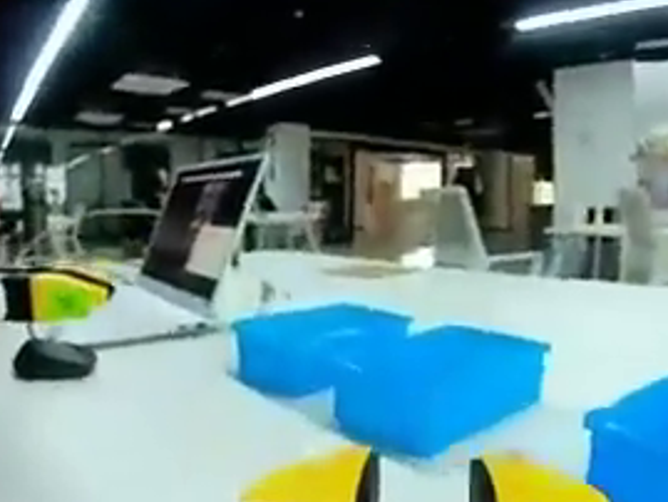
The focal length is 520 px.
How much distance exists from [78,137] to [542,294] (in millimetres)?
5503

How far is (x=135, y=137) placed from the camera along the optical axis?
519.2cm

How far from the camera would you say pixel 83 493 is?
289mm

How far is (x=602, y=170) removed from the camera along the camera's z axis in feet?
14.91

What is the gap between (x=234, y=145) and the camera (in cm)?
511.9

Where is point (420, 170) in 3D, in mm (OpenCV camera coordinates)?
(818, -764, 4871)

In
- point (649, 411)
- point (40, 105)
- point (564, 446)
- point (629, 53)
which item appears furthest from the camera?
point (40, 105)

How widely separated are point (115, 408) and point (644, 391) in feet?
1.41

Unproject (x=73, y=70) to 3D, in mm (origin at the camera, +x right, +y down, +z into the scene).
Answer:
(-2941, -1866, 5010)

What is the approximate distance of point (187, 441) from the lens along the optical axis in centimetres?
38.3

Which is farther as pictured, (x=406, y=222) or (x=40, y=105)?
(x=40, y=105)

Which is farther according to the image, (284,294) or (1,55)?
(1,55)

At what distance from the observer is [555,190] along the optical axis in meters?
4.87

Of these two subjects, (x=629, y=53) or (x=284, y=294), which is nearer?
(x=284, y=294)

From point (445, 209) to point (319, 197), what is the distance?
2607mm

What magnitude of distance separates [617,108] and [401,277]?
4347mm

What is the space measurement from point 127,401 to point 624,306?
0.76 m

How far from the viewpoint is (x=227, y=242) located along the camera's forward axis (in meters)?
0.75

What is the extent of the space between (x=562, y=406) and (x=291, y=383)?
248 mm

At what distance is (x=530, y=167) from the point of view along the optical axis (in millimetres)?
4941

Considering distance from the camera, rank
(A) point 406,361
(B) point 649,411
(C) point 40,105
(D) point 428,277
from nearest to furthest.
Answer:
(B) point 649,411 → (A) point 406,361 → (D) point 428,277 → (C) point 40,105

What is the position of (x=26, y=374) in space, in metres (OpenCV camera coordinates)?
(-0.333, 0.134, 0.479)

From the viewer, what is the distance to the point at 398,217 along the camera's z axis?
4.78m
